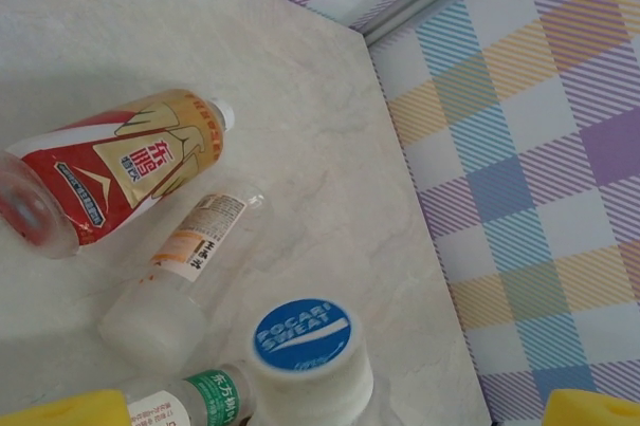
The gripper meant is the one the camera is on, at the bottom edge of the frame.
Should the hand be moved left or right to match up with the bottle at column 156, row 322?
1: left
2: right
1

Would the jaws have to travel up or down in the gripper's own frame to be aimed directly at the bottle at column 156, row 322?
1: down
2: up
1

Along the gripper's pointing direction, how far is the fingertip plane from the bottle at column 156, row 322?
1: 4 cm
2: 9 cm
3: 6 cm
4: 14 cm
4

